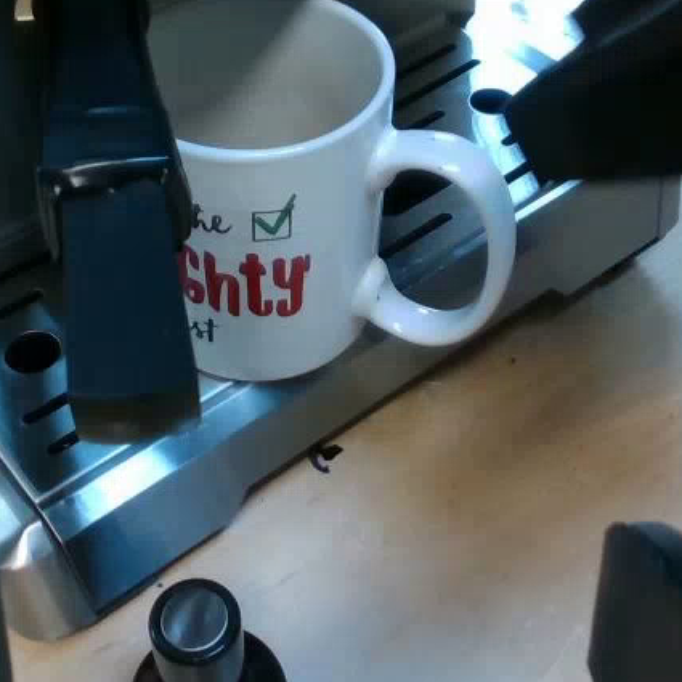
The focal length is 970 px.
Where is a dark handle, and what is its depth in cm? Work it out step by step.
Pixel: (111, 175)
Edges: (44, 217), (187, 198)
Span in pixels = √((187 - 44)² + (217 - 198)²) = 144 px
Physical span ≈ 2.6 cm
Distance from the camera = focal length × physical span / span in pixels = 970 × 2.6 / 144 = 17.5 cm
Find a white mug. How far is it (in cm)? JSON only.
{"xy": [275, 79], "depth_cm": 30.6}
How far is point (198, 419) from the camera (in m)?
0.157
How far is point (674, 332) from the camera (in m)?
0.407
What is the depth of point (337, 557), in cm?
34.5
